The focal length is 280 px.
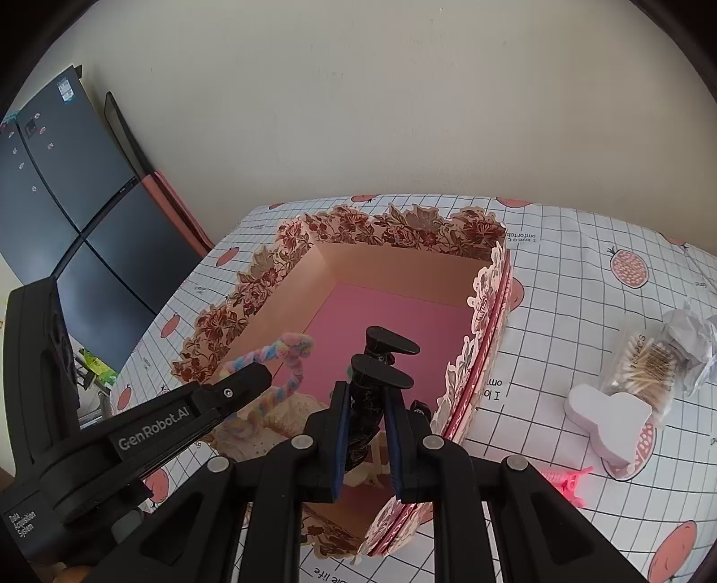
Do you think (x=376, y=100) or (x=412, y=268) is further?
(x=376, y=100)

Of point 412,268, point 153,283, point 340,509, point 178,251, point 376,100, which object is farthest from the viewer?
point 178,251

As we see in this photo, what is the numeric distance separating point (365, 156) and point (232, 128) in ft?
1.46

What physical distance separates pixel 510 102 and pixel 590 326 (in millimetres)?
339

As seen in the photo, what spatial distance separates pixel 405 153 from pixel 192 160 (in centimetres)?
91.4

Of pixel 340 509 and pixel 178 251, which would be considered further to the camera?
pixel 178 251

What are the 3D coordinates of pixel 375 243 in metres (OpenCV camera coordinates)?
(0.018, -0.049, 0.279)

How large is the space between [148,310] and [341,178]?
1.23 meters

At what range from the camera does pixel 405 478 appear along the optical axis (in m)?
0.06

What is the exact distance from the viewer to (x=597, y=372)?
17.1cm

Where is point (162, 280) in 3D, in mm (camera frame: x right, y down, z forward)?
(-1051, -86, 1208)

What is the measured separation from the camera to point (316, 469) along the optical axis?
0.06m

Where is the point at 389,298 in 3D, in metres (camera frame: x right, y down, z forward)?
(0.037, 0.008, 0.322)

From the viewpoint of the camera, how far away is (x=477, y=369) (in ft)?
0.47

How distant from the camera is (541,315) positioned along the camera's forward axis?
233 millimetres

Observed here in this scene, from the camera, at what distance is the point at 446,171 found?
46.8 centimetres

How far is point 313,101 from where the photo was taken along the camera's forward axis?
48.2 centimetres

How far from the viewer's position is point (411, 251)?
25.9 cm

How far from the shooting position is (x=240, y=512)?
5.2 centimetres

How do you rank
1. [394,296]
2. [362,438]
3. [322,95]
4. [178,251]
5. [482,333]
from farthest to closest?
1. [178,251]
2. [322,95]
3. [394,296]
4. [482,333]
5. [362,438]

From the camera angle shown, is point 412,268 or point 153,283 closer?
point 412,268

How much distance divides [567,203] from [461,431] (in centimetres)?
44.2

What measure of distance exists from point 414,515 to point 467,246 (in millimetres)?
199
